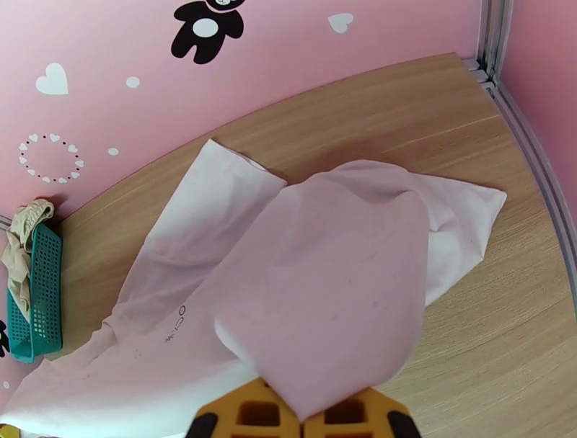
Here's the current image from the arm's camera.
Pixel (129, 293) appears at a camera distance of 0.437 m.
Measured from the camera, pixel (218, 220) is 0.421 m away.
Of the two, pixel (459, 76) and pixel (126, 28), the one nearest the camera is pixel (126, 28).
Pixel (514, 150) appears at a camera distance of 0.313 m.
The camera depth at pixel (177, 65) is 0.350 m.
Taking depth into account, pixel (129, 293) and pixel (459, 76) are 0.632 m apart.
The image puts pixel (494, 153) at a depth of 0.322 m.
